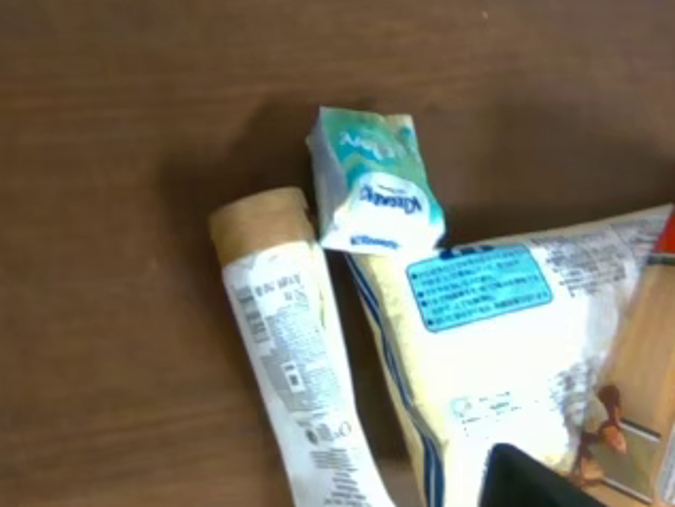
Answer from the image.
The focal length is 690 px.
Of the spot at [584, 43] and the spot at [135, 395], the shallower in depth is the spot at [135, 395].
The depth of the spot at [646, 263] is 34.3 centimeters.
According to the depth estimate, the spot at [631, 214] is 37.8 centimeters from the camera.
